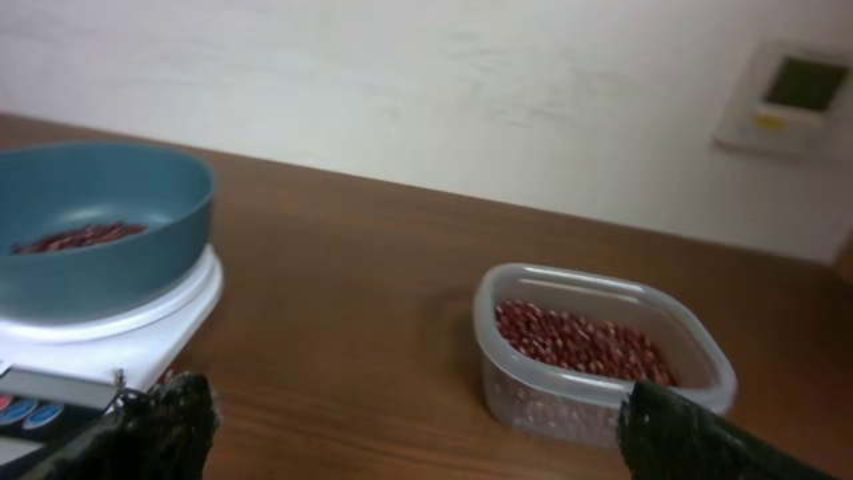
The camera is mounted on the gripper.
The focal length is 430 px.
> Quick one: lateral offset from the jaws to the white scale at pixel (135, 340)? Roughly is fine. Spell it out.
nineteen centimetres to the left
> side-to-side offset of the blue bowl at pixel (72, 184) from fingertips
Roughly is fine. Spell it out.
twenty-eight centimetres to the left
